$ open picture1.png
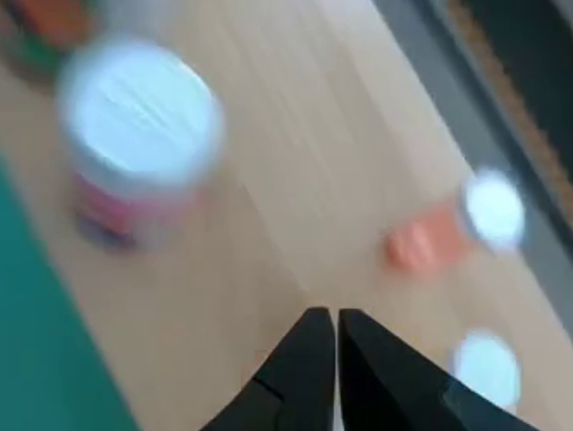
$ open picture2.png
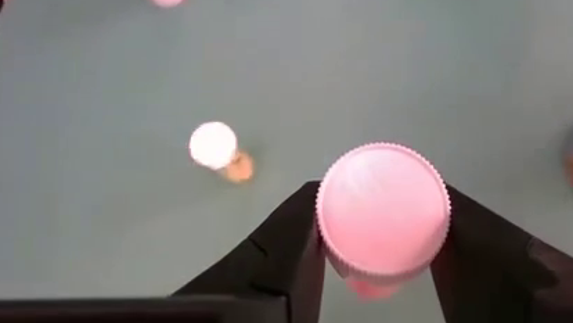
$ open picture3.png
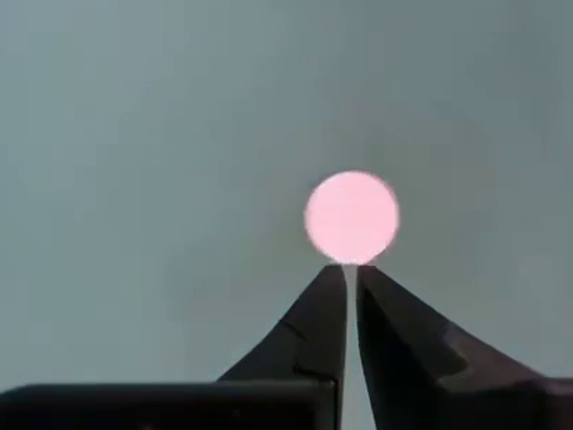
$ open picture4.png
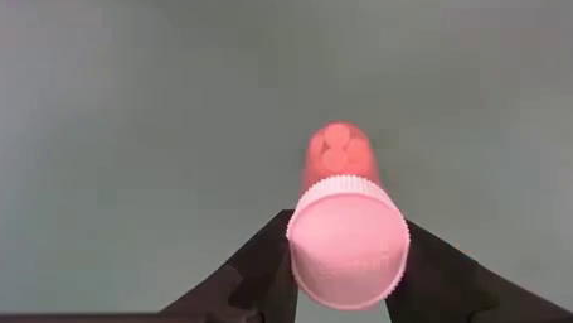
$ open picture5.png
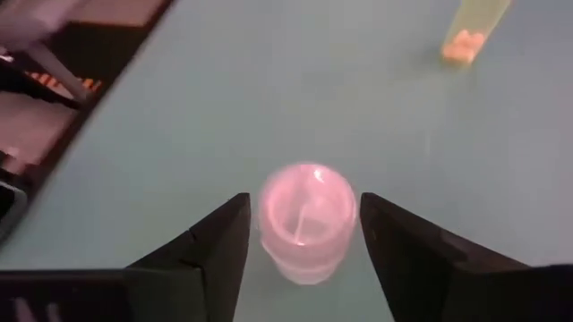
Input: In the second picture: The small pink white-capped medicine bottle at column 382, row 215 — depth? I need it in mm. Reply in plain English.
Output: About 86 mm from the camera.
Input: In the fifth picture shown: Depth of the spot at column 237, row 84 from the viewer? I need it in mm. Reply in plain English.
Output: I'd estimate 198 mm.
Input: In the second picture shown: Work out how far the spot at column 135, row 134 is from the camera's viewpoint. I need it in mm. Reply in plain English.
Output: Around 352 mm.
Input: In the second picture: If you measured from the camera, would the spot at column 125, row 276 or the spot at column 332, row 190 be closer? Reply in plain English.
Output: The spot at column 332, row 190 is nearer the lens.
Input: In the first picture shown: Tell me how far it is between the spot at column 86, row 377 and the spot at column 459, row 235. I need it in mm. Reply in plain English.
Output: Roughly 229 mm.
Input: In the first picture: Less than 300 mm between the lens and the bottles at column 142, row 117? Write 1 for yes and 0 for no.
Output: 1
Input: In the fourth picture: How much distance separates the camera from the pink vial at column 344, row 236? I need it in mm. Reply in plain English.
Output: Roughly 77 mm from the viewpoint.
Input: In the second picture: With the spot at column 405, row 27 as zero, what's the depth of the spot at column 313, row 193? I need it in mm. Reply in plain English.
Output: Looks like -240 mm.
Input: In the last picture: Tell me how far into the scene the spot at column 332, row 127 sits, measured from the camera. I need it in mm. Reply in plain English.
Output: The spot at column 332, row 127 sits about 175 mm away.
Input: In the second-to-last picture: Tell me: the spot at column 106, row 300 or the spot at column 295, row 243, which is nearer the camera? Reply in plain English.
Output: Closer: the spot at column 295, row 243
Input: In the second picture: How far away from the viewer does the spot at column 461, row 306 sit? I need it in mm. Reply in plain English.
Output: It's 82 mm away.
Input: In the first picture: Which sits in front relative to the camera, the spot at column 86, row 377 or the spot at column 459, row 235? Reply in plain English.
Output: the spot at column 459, row 235
